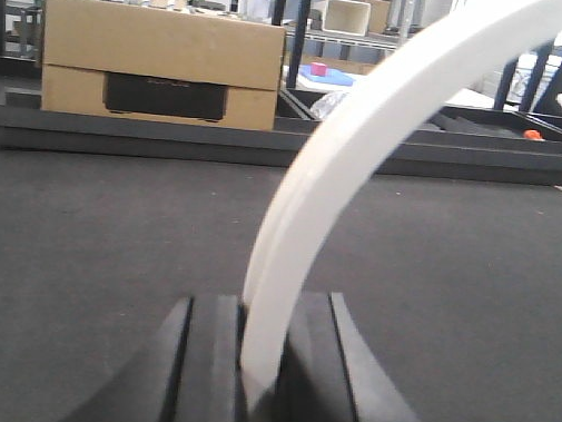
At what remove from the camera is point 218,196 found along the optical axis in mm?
943

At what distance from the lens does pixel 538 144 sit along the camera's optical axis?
1454 millimetres

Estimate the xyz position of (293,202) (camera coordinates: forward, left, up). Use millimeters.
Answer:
(92, -2, 1)

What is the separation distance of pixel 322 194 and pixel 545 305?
79.8 cm

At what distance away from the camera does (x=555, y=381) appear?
632mm

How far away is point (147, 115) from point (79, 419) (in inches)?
39.68

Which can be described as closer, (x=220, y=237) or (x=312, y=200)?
(x=312, y=200)

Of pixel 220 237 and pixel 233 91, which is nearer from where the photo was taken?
pixel 220 237

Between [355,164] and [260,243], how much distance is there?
23 mm

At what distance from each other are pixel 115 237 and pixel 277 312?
701 millimetres

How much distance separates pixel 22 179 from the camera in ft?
2.876

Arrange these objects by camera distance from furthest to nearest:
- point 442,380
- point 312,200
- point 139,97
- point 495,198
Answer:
1. point 495,198
2. point 139,97
3. point 442,380
4. point 312,200

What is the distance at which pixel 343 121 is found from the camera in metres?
0.088

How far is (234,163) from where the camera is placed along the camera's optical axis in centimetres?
110.0

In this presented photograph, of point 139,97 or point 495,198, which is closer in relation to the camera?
point 139,97

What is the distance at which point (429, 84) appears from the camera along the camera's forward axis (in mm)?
85

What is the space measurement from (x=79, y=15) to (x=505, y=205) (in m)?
0.898

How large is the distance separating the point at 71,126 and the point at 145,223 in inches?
11.90

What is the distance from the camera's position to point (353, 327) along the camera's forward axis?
10.1 cm

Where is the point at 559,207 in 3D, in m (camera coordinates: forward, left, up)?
(1.196, -0.577, 0.009)

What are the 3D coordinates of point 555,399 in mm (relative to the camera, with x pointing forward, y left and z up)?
(602, -281, -192)

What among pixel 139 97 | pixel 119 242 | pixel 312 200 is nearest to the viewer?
pixel 312 200

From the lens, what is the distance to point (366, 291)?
0.739 meters
